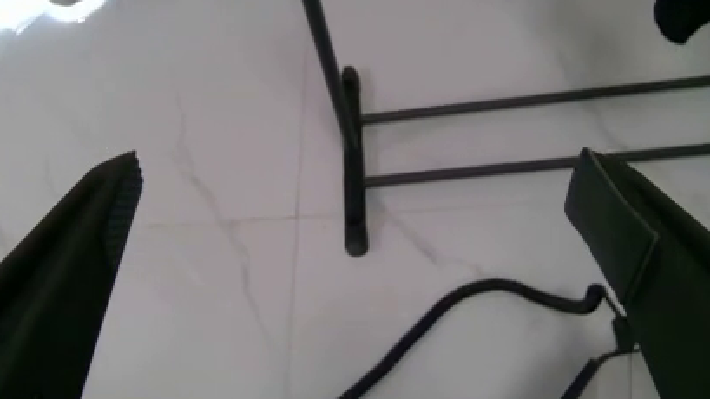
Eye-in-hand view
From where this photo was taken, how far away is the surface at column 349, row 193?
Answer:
That's 39.9 inches.
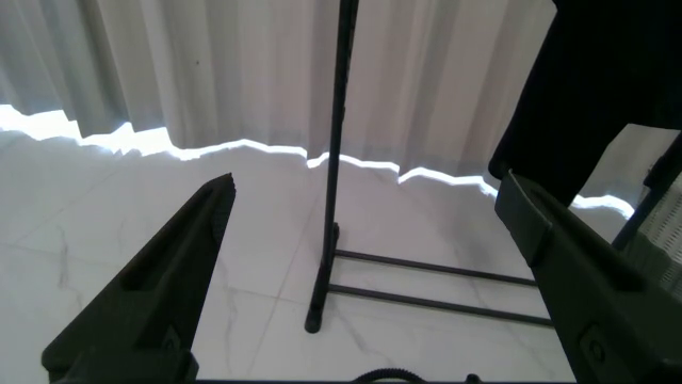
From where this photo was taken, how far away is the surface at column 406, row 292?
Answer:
That's 39.5 inches.
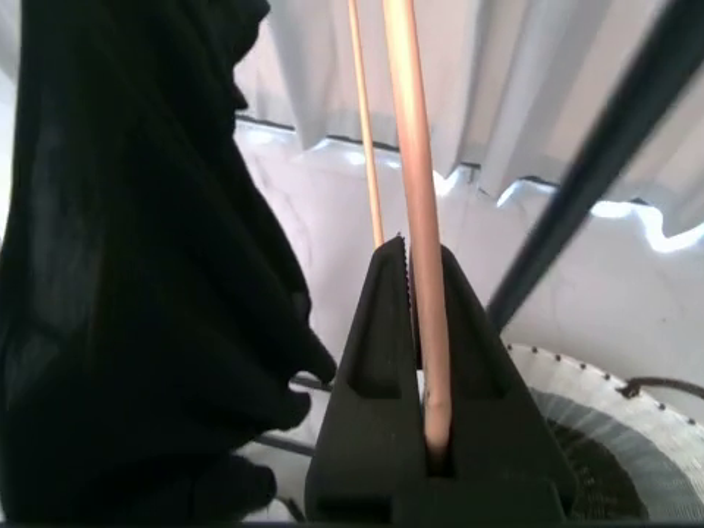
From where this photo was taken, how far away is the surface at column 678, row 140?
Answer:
That's 39.4 inches.
